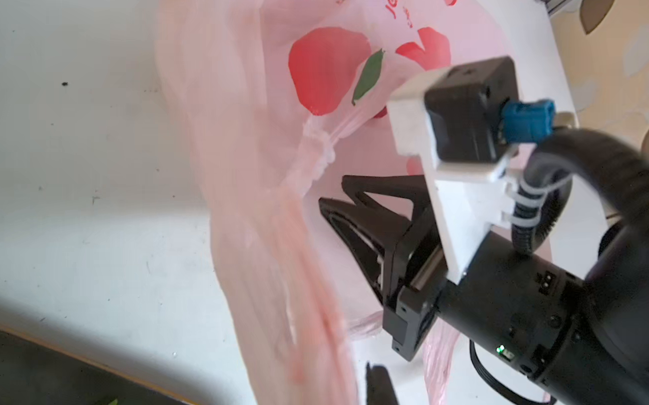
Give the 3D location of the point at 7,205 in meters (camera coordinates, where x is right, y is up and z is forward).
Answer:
(-0.191, -0.001, 0.231)

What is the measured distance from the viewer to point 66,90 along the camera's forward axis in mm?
256

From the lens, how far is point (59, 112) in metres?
0.252

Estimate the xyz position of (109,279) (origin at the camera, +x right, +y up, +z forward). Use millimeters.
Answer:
(-138, -47, 241)

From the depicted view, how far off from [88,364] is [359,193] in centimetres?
18.4

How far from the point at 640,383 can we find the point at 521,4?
0.602 m

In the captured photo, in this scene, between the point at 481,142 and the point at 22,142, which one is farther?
the point at 22,142

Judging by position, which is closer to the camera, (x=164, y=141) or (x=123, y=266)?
(x=123, y=266)

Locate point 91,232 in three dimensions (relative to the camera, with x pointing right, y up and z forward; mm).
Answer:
(-151, -18, 243)

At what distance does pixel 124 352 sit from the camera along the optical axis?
0.772 ft

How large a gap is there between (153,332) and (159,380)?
0.029m

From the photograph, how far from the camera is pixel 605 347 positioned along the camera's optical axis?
0.116 meters

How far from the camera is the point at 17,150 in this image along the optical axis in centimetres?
23.9

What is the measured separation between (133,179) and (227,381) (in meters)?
0.151

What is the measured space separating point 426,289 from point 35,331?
23.0 cm

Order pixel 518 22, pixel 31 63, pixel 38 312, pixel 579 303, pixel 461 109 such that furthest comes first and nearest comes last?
pixel 518 22 → pixel 31 63 → pixel 38 312 → pixel 579 303 → pixel 461 109

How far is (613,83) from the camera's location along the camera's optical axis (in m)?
0.528

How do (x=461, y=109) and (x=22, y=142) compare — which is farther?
(x=22, y=142)

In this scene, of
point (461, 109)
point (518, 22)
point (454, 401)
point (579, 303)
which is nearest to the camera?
point (461, 109)

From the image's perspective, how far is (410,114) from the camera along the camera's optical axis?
0.125 metres

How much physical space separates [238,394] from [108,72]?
0.789 ft

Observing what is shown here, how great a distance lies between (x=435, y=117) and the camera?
11.8cm

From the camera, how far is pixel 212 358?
0.252 metres
